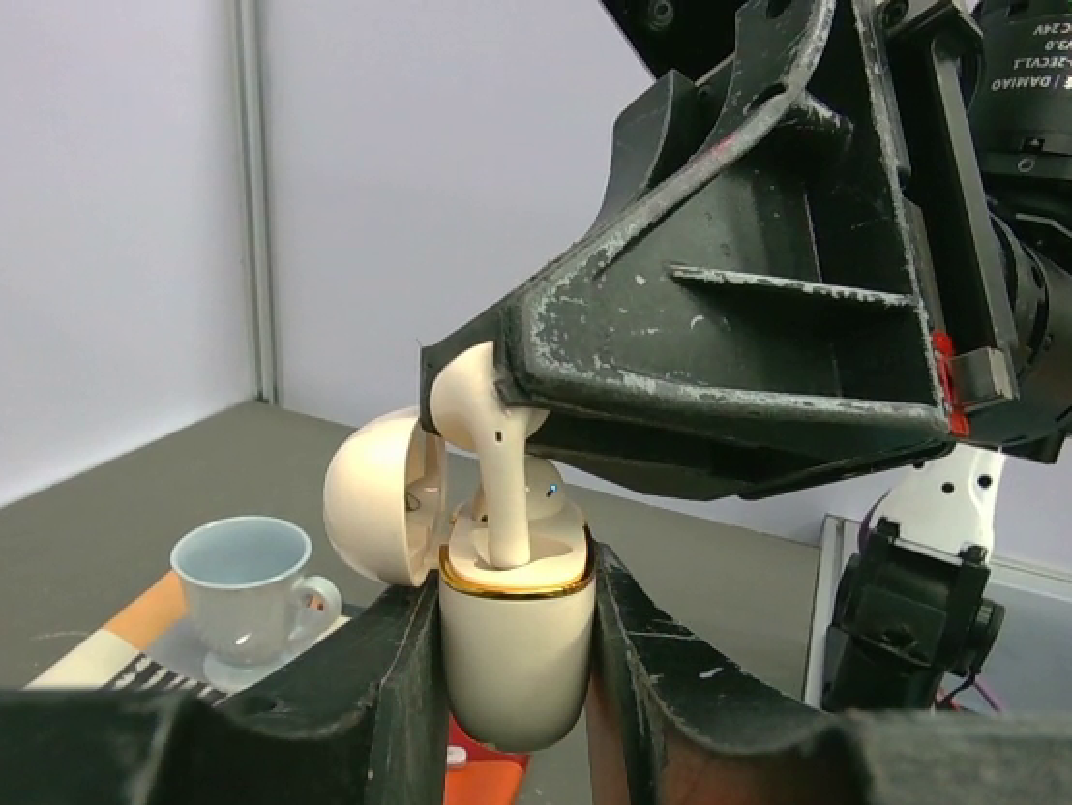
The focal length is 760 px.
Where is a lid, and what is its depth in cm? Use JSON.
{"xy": [384, 492], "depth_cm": 10.3}
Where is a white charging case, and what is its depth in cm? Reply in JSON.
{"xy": [517, 627], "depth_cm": 10.1}
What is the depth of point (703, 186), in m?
0.125
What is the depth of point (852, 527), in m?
0.788
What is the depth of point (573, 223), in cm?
79.2
